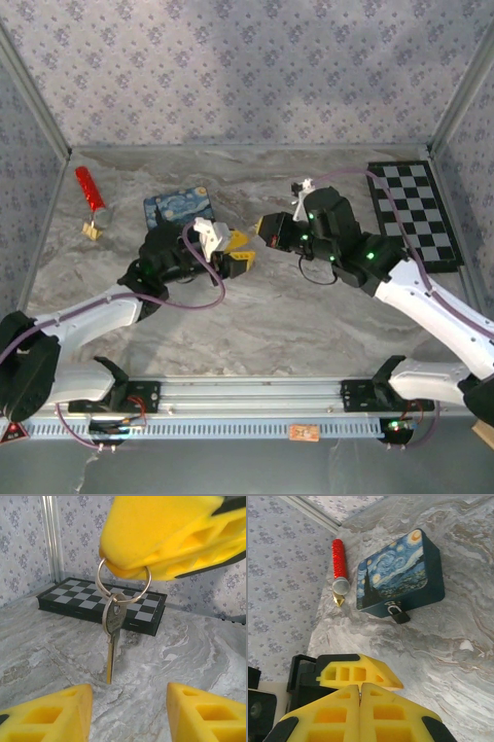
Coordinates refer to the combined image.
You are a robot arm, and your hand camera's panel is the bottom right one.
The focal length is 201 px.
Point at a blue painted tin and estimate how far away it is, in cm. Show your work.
Pixel: (398, 570)
Opposite edges: (356, 586), (441, 561)
Apparent size = sqrt((441 - 356)**2 + (586 - 561)**2) = 89 px
Physical size ~ 18.5 cm
Distance from the camera = focal length * physical size / apparent size = 201 * 18.5 / 89 = 41.8 cm
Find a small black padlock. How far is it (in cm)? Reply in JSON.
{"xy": [400, 616], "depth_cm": 41.9}
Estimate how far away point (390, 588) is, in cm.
38.7
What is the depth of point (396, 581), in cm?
38.0
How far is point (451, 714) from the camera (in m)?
0.319
